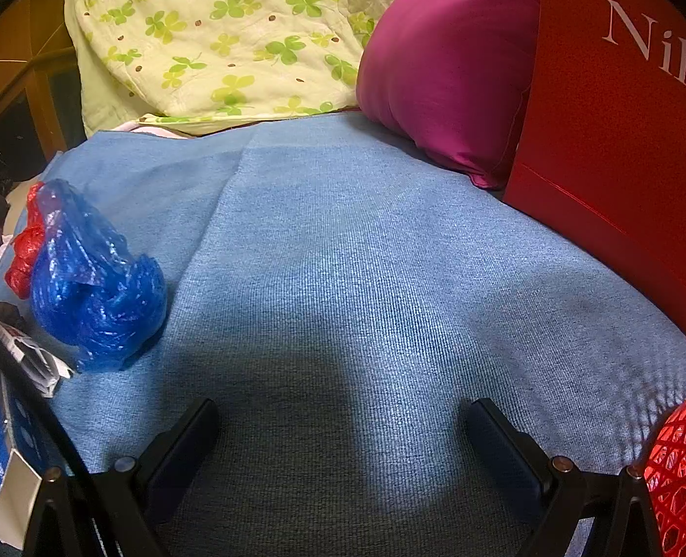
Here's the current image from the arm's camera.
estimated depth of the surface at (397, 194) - 9 inches
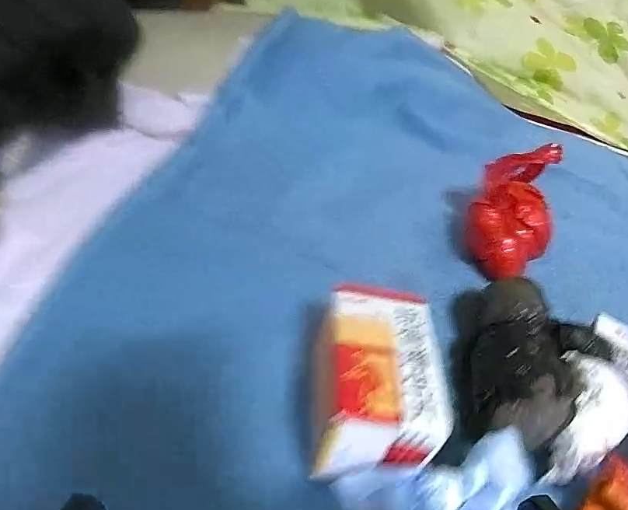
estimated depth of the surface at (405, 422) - 7 inches
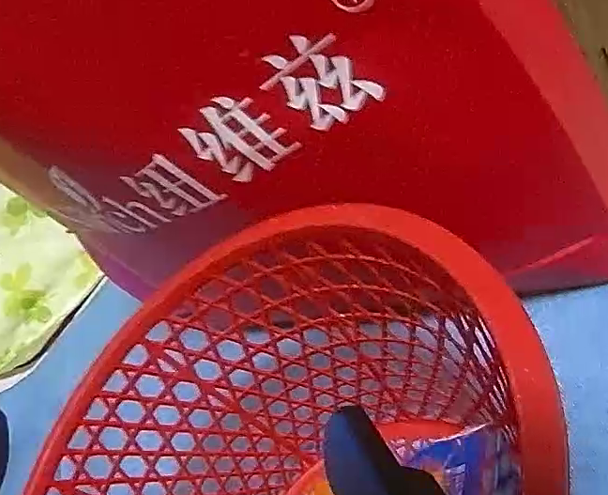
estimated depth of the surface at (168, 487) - 11 inches
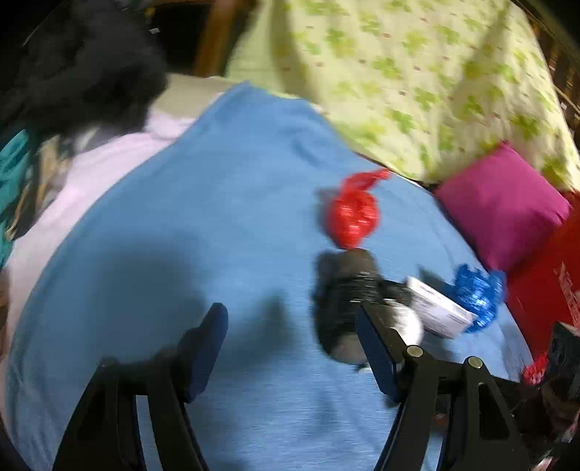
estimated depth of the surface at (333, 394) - 5 inches
